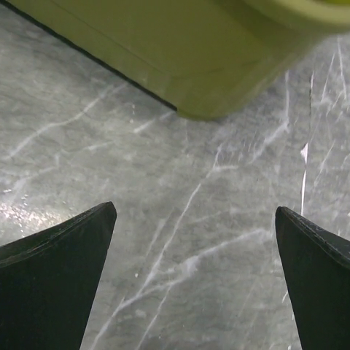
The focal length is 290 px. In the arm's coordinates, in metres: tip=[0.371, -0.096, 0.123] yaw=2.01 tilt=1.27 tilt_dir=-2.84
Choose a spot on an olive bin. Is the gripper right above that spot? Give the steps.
Olive bin: pixel (213, 51)
Where the gripper would land: (147, 238)
Gap right in the image ≈ 0.008 m
Gap up in the image ≈ 0.104 m
Image right, in the arm's axes = (cos(yaw), sin(yaw)) = (cos(2.01), sin(2.01)) = (-0.425, 0.905)
Image up, in the arm's axes = (-sin(yaw), cos(yaw)) = (-0.905, -0.425)
Move = gap right * image right + gap up * image up = 0.008 * (-0.425, 0.905) + 0.104 * (-0.905, -0.425) = (-0.098, -0.037) m
New position = tip + move = (0.371, -0.096) + (-0.098, -0.037) = (0.273, -0.133) m
Length of the move = sqrt((-0.098)^2 + (-0.037)^2) = 0.105 m
Lined up (within 0.02 m)? 0.105 >= 0.02, so no
